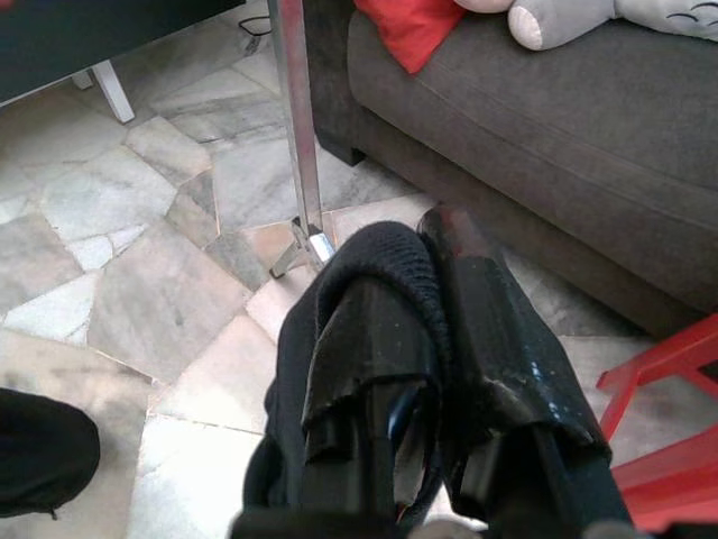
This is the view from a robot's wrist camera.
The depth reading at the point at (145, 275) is 92.5 centimeters.
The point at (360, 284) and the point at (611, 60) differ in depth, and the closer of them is the point at (360, 284).
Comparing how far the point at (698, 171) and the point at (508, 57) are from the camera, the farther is the point at (508, 57).
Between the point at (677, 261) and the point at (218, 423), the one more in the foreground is the point at (677, 261).
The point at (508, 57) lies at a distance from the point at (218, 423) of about 71.5 centimeters.
